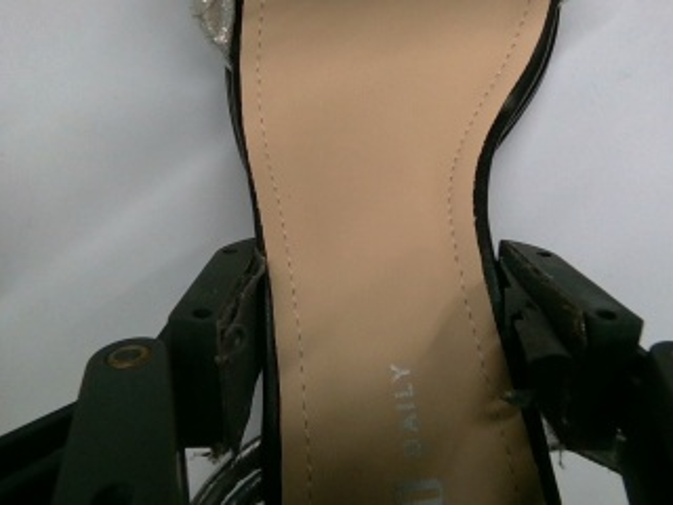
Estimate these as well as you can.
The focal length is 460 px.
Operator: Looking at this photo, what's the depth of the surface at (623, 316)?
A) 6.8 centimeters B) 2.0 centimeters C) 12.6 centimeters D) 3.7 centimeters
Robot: A) 6.8 centimeters
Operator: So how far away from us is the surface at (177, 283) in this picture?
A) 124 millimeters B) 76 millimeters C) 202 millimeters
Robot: A) 124 millimeters
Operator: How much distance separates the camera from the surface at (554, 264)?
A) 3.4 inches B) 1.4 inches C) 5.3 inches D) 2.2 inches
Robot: A) 3.4 inches
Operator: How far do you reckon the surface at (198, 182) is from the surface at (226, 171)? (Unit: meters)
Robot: 0.008 meters
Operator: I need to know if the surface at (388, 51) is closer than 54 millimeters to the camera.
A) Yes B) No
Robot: B) No
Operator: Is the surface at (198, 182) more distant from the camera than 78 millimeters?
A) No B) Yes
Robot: B) Yes
